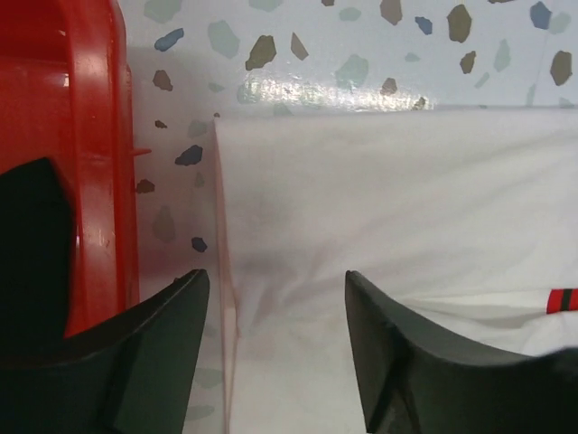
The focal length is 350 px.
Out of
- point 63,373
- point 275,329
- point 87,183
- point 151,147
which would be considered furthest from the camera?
point 275,329

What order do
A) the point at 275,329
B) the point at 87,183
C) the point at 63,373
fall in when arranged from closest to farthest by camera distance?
the point at 63,373, the point at 87,183, the point at 275,329

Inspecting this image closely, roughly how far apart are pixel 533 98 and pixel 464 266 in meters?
0.108

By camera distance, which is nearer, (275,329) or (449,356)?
(449,356)

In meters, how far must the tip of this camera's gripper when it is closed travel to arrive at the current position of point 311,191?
0.069

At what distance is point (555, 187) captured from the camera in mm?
218

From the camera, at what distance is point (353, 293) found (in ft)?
0.410

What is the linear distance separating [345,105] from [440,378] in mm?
164

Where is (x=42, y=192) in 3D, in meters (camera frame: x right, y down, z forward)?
(-0.125, -0.014, 0.173)

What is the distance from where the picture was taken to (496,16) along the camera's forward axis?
0.632 feet

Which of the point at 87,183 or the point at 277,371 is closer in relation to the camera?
the point at 87,183

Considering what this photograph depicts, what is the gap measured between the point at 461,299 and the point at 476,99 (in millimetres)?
126

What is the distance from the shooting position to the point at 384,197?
0.683ft

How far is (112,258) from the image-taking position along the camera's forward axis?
0.373ft

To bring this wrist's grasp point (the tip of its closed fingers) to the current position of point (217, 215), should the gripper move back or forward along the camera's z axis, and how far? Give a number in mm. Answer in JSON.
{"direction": "forward", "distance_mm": 49}

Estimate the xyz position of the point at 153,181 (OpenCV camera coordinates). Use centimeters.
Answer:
(-7.5, -2.1, 18.8)

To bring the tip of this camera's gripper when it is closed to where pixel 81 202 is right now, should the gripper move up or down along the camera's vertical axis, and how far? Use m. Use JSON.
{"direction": "up", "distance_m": 0.030}

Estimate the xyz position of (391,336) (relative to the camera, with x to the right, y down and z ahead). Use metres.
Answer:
(0.022, 0.027, 0.080)

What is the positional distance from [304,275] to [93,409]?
15.6cm

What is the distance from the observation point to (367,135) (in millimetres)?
198

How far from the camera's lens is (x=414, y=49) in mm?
192

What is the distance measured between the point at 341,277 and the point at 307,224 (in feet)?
0.131

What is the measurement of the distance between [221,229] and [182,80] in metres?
0.080

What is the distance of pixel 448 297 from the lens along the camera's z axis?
0.751 ft

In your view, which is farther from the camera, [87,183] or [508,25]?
[508,25]

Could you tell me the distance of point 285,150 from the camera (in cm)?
19.4

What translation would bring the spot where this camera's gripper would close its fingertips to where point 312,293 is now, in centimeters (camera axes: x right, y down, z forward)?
(1.9, 2.0, 6.7)
